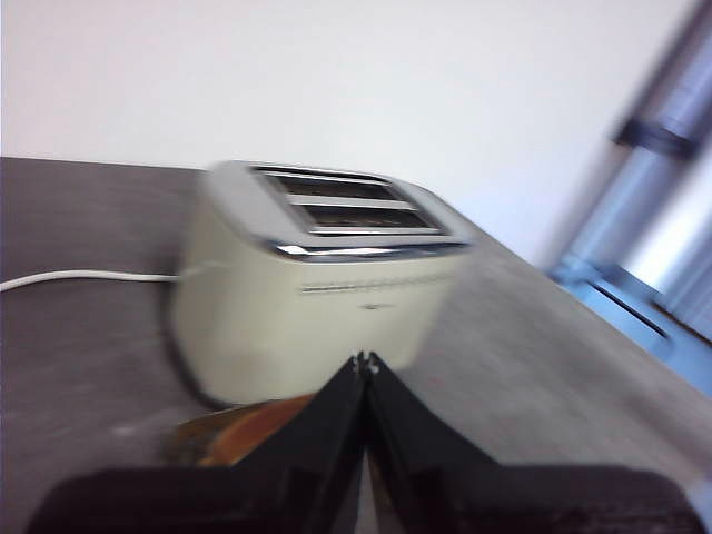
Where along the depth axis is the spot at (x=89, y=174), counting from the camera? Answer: Depth: 69.4 cm.
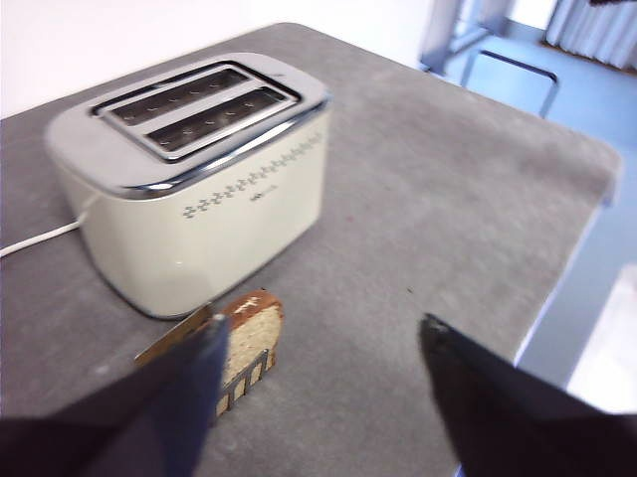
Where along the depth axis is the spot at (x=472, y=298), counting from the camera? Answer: Depth: 50.9 cm.
